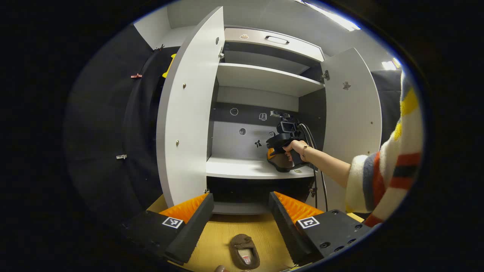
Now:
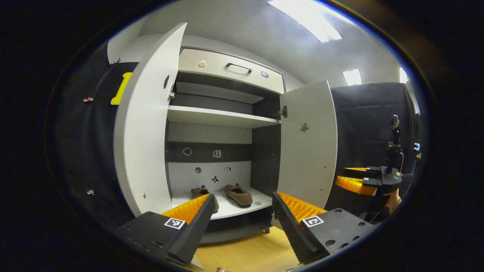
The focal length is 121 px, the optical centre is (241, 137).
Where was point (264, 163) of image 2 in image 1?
[309, 129]
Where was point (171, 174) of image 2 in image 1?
[215, 134]
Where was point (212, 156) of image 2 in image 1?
[258, 118]
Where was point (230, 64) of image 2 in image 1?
[269, 36]
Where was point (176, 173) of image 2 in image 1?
[219, 133]
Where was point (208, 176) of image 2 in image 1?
[252, 138]
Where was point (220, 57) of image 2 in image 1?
[259, 32]
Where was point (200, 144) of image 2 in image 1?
[248, 106]
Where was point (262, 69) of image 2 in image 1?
[300, 42]
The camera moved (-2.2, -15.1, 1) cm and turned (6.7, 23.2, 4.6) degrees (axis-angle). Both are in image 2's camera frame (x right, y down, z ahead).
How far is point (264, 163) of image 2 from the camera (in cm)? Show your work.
Same point in image 1: (309, 129)
Lens distortion: too large to triangulate
Depth ≈ 63.7 cm
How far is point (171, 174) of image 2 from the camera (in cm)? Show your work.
Same point in image 1: (215, 134)
Lens distortion: too large to triangulate
Depth ≈ 52.9 cm
